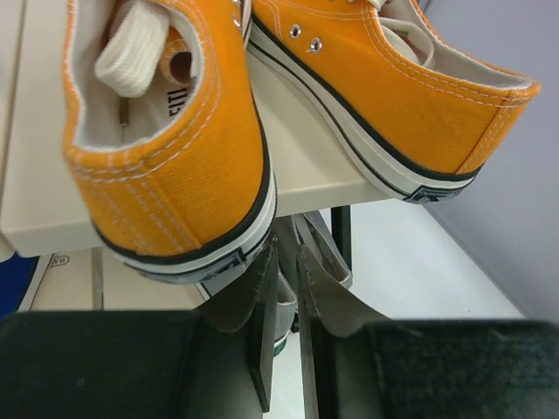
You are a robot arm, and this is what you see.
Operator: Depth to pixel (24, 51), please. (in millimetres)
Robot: 190
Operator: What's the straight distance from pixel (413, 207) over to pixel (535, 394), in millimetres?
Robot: 796
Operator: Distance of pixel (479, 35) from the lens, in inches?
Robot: 24.1
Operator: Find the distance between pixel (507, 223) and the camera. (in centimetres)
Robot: 69.7
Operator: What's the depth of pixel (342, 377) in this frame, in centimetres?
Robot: 5.0
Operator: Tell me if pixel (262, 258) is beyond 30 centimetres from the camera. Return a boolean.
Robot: false
